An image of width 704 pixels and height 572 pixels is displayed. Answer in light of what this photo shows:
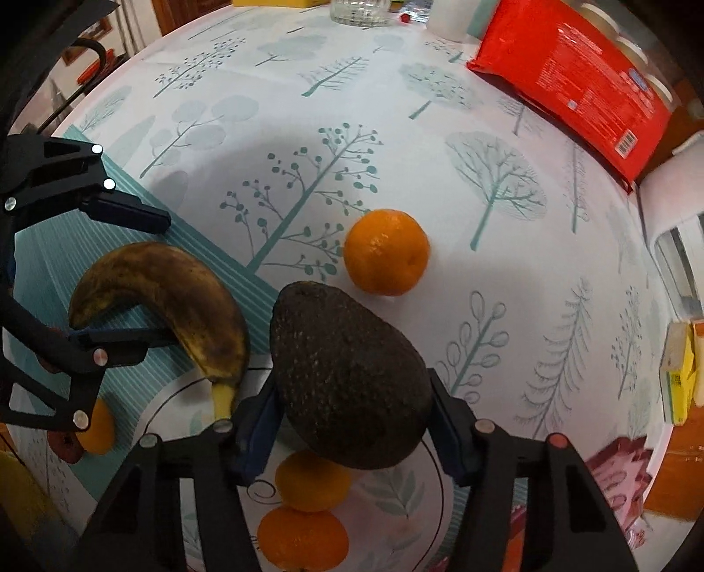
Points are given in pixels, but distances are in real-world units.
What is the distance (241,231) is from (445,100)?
20.5cm

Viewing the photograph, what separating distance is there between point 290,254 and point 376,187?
6.5cm

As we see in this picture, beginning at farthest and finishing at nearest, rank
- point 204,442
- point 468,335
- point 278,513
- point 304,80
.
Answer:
point 304,80 → point 468,335 → point 278,513 → point 204,442

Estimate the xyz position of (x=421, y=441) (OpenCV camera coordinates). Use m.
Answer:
(0.037, 0.075, 0.128)

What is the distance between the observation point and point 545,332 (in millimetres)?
149

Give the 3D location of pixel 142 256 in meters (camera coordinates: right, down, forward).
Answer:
(-0.102, -0.022, 0.099)

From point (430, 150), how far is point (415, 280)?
111 mm

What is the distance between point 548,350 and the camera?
0.147 metres

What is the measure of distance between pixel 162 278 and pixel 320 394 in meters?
0.088

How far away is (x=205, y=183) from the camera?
14.0 cm

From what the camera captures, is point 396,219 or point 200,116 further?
point 200,116

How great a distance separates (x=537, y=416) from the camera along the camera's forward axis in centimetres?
13.8

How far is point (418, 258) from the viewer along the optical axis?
111 millimetres

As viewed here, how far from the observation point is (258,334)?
129 mm

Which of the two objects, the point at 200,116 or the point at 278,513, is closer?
the point at 278,513

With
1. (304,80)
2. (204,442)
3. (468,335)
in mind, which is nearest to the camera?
(204,442)

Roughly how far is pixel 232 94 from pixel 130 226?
0.462 ft

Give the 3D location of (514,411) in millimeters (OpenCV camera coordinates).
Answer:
(101, 68, 137)

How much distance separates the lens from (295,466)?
0.321 feet

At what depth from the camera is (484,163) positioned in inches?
6.58

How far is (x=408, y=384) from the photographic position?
0.081 meters

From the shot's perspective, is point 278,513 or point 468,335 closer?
point 278,513

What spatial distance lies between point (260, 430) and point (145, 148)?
22.4 centimetres
